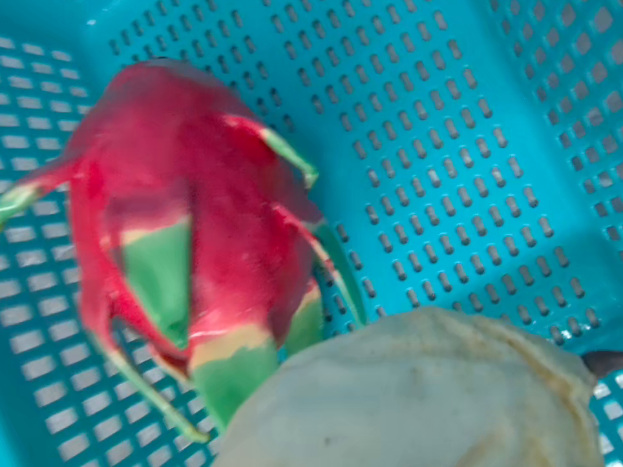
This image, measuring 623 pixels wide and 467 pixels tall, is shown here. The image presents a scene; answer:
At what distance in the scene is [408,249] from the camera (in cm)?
21.4

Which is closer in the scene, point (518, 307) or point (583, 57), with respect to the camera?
point (583, 57)

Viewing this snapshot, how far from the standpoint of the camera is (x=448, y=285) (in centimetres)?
21.1

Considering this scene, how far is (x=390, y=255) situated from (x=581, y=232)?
0.091 m

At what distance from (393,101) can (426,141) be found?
26mm

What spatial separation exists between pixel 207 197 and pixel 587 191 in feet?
0.501

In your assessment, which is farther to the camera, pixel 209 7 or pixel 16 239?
pixel 209 7

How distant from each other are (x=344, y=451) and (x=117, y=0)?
28.0 centimetres

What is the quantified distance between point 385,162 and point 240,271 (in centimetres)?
9.8

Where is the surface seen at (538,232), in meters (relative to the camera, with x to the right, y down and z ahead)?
(0.107, -0.001, 0.191)

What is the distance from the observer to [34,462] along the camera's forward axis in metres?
0.171

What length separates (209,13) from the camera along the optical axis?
0.254 meters

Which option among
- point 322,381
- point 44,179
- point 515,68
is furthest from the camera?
point 515,68

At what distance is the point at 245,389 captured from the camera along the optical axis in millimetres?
164

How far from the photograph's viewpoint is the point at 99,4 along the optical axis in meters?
0.271

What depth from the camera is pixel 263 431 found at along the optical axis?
0.218 feet

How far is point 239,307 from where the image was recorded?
16.4 cm

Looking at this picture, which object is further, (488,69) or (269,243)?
(488,69)

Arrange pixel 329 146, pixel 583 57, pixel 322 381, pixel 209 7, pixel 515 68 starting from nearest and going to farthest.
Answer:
pixel 322 381 < pixel 583 57 < pixel 515 68 < pixel 329 146 < pixel 209 7

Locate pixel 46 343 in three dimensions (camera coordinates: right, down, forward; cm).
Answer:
(-10.3, 4.2, 19.3)

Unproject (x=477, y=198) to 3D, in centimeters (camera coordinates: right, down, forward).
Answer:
(8.0, -1.6, 20.1)

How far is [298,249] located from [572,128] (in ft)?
0.393

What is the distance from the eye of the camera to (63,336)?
0.199 meters
